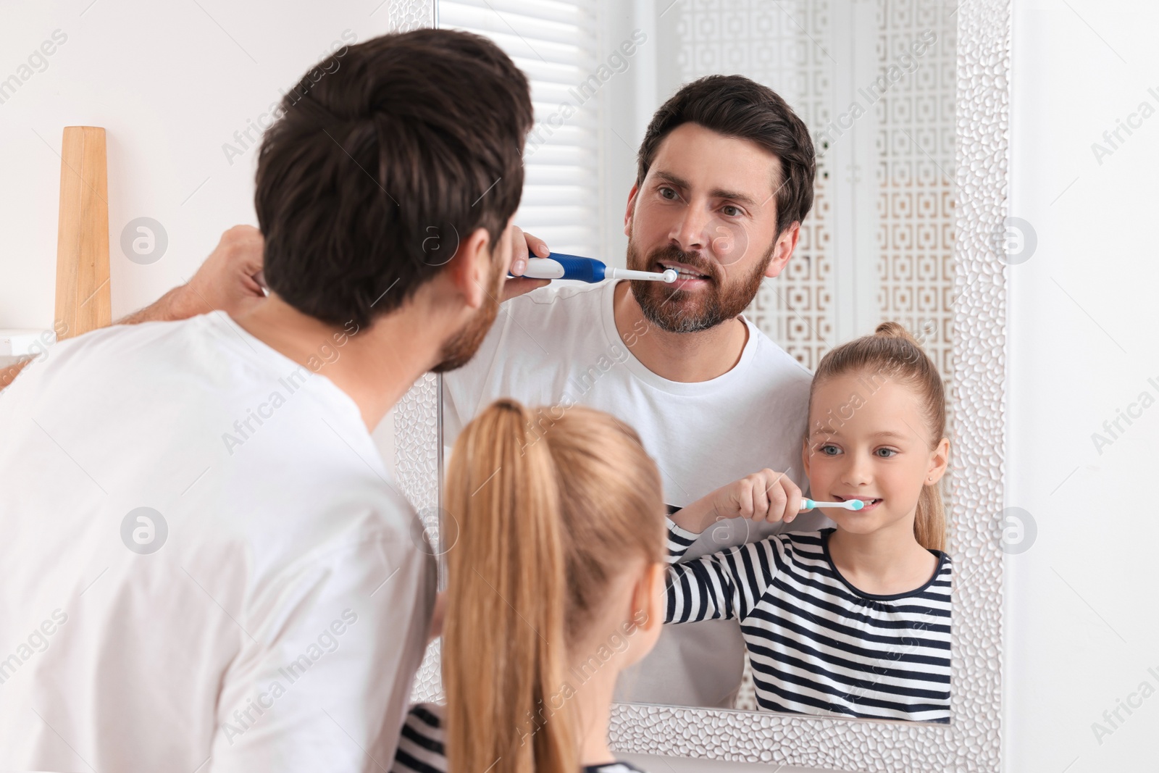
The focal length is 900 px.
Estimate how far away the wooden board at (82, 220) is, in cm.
102.7
